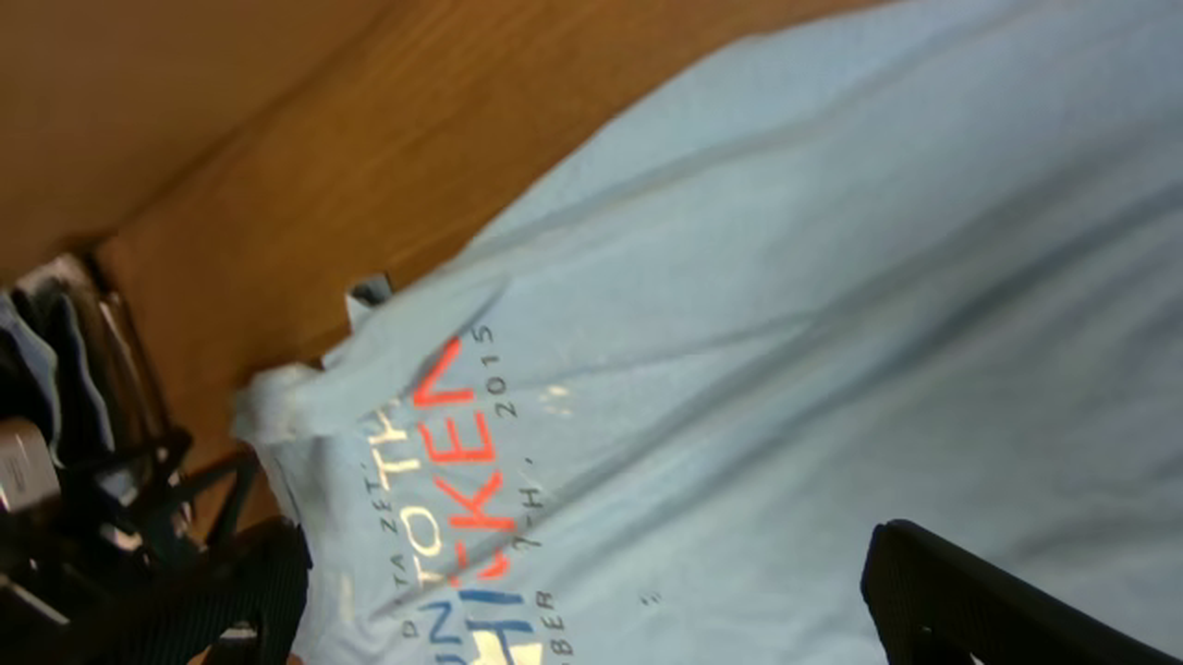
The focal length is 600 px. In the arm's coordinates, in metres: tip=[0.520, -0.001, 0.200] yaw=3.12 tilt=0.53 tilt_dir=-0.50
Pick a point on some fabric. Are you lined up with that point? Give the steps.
Fabric: pixel (806, 326)
Where the gripper would land: (798, 331)
Gap right in the image ≈ 0.003 m
Gap up in the image ≈ 0.003 m
Image right, in the arm's axes = (cos(yaw), sin(yaw)) = (cos(3.12), sin(3.12)) = (-1.000, 0.022)
Image up, in the arm's axes = (-sin(yaw), cos(yaw)) = (-0.022, -1.000)
Move = gap right · image right + gap up · image up = 0.003 · (-1.000, 0.022) + 0.003 · (-0.022, -1.000) = (-0.003, -0.003) m
Goal = tip + move = (0.520, -0.001) + (-0.003, -0.003) = (0.517, -0.004) m
Distance to move = √((-0.003)² + (-0.003)²) = 0.004 m
Lined up (within 0.02 m)? 0.004 < 0.02, so yes
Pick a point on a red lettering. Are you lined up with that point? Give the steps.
Red lettering: pixel (429, 398)
Where the gripper would land: (798, 331)
Gap right in the image ≈ -0.228 m
Gap up in the image ≈ -0.066 m
Image right, in the arm's axes = (cos(yaw), sin(yaw)) = (cos(3.12), sin(3.12)) = (-1.000, 0.022)
Image up, in the arm's axes = (-sin(yaw), cos(yaw)) = (-0.022, -1.000)
Move = gap right · image right + gap up · image up = -0.228 · (-1.000, 0.022) + (-0.066) · (-0.022, -1.000) = (0.229, 0.061) m
Goal = tip + move = (0.520, -0.001) + (0.229, 0.061) = (0.749, 0.060) m
Distance to move = √(0.229² + 0.061²) = 0.237 m
Lined up (within 0.02 m)? 0.237 ≥ 0.02, so no
